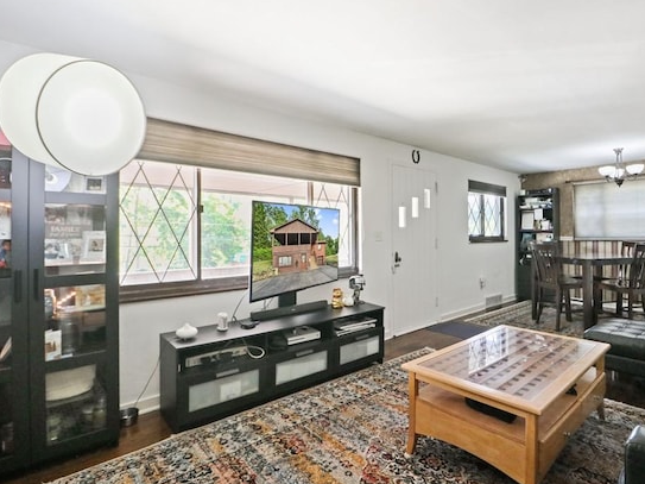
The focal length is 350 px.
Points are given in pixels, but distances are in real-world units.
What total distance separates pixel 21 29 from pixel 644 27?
3237 mm

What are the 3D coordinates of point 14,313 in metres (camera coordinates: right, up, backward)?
(-1.53, -0.35, -1.83)

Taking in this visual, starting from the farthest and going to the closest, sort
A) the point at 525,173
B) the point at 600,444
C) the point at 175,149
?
the point at 525,173 > the point at 175,149 > the point at 600,444

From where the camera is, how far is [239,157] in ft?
9.28

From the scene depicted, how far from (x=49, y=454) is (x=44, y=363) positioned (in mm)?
473

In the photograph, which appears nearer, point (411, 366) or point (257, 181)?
point (411, 366)

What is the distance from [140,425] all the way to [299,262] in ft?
5.00

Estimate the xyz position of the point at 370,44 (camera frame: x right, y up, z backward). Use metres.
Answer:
(0.27, 1.11, -1.95)

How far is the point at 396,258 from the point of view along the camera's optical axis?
405 cm

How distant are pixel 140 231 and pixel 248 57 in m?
1.39

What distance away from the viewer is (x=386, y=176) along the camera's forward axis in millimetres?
3936

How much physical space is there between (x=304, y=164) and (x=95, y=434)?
2.41 meters

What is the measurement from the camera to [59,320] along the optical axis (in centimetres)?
200

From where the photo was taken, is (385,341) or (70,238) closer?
(70,238)

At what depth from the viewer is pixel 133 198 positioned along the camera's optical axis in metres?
2.51

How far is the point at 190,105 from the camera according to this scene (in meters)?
2.60

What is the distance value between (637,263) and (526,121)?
2.23 meters

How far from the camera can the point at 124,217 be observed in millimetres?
2468

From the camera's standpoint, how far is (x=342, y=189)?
3731 millimetres

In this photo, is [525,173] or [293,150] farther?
[525,173]

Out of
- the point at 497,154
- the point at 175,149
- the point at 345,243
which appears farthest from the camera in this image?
the point at 497,154

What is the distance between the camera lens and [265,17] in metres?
1.71

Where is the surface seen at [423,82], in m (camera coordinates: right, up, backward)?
(0.72, 1.13, -2.44)
